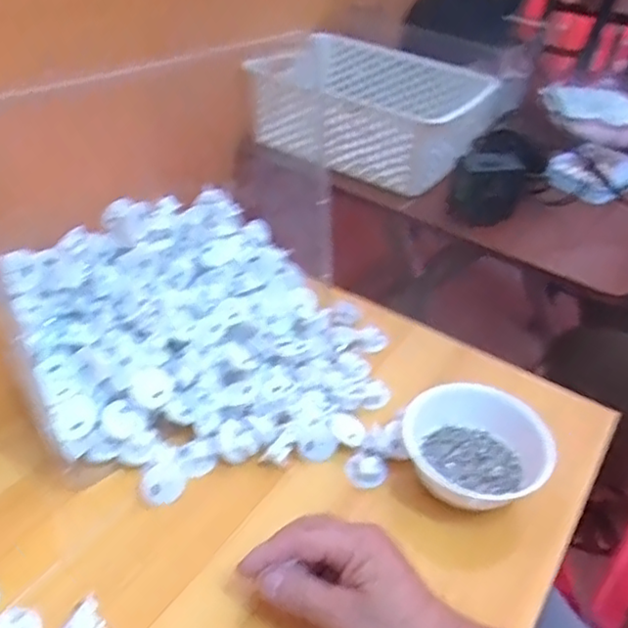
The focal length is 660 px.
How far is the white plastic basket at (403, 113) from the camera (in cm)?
92.4
